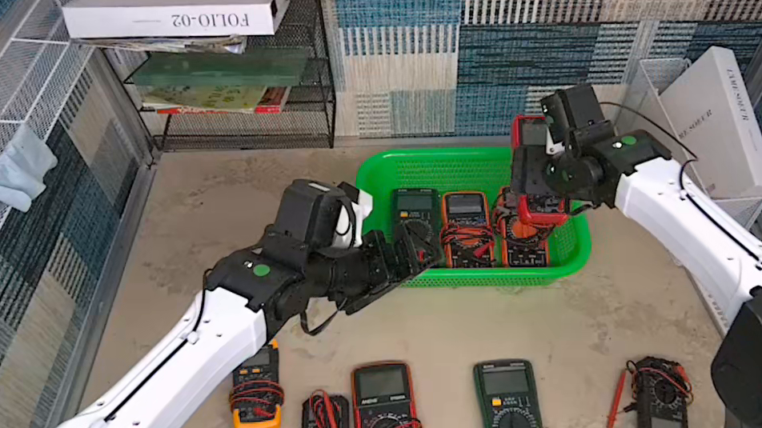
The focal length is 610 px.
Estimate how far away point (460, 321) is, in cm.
98.1
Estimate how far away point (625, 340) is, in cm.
95.7
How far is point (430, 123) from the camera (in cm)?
125.1
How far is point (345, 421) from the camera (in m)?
0.860
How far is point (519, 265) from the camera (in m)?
1.011
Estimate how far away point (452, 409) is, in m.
0.880
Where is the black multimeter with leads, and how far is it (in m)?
(324, 418), 0.839 m
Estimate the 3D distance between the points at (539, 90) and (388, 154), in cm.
33.9
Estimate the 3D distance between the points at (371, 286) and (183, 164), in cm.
69.2
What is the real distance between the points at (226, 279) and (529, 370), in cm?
51.8
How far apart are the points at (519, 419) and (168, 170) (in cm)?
81.5
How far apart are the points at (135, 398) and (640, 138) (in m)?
0.545
